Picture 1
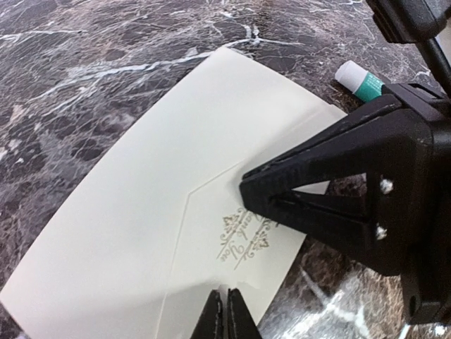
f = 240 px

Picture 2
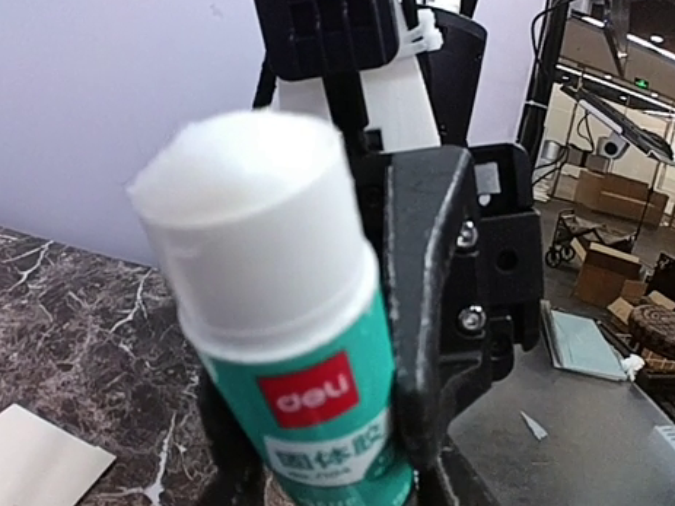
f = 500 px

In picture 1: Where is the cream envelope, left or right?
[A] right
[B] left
B
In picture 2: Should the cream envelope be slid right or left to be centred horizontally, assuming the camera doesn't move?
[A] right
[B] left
A
